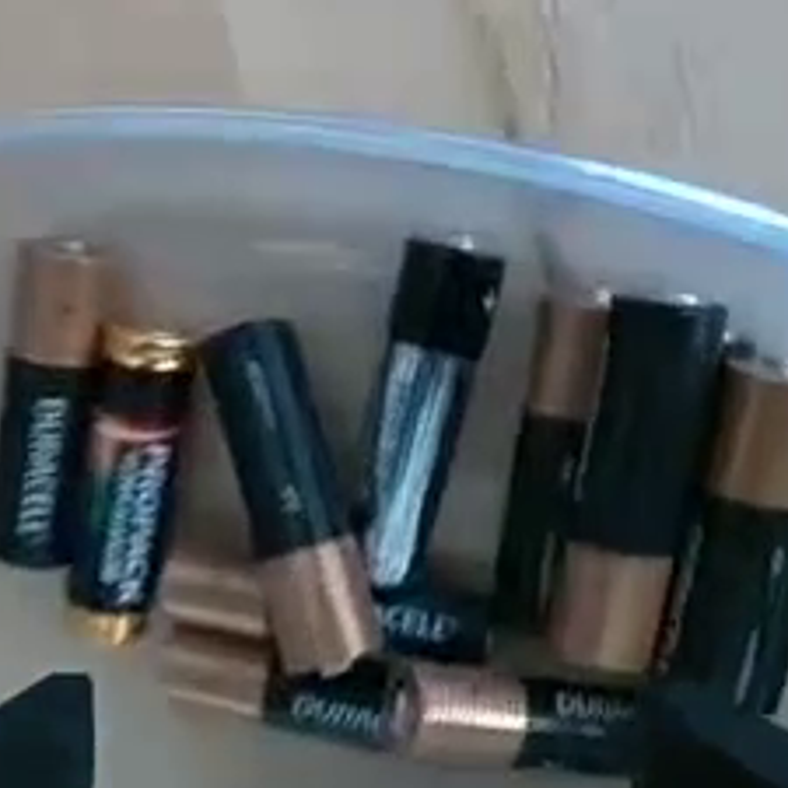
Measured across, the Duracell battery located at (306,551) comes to 1.3 centimeters.
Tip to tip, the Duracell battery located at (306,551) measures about 5.1 centimeters.
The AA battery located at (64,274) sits 16.2 centimeters from the camera.
